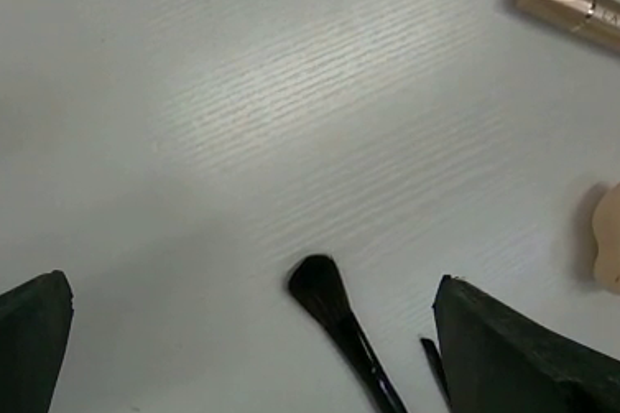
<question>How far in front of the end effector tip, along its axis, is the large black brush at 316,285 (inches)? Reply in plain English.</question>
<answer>Looking down the gripper's axis, the fingertips are behind the large black brush at 316,285 by 3.2 inches.</answer>
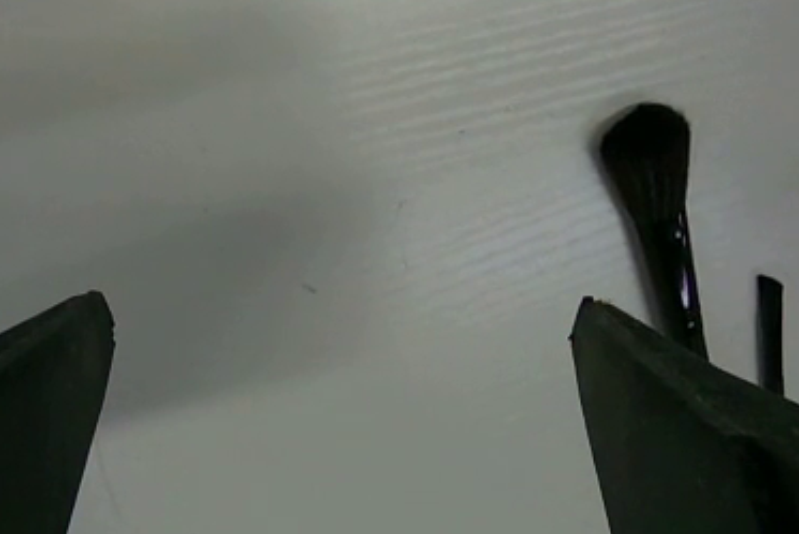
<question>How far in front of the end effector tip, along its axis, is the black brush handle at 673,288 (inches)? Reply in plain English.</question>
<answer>Looking down the gripper's axis, the fingertips are behind the black brush handle at 673,288 by 2.3 inches.</answer>
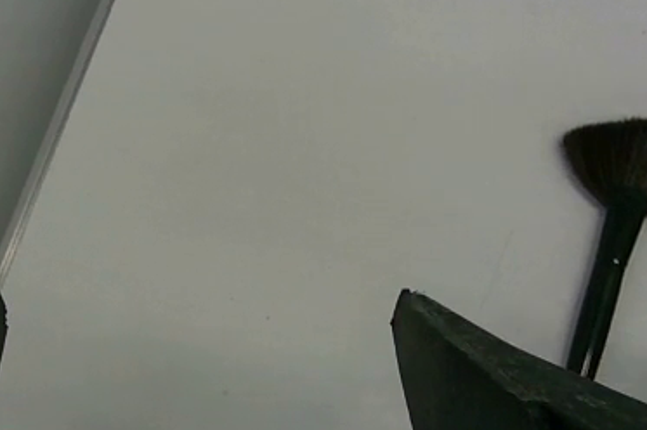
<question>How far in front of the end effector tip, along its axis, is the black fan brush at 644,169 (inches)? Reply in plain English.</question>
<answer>Looking down the gripper's axis, the fingertips are behind the black fan brush at 644,169 by 5.9 inches.</answer>
